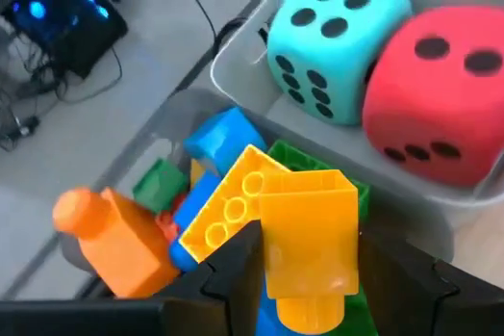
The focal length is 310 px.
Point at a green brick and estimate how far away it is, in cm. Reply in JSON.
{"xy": [163, 183], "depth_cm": 20.6}
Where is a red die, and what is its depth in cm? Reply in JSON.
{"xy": [466, 58], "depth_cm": 16.0}
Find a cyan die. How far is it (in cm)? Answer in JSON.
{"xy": [329, 35], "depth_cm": 19.5}
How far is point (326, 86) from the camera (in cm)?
20.9
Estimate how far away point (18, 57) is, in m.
2.151
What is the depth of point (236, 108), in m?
0.182
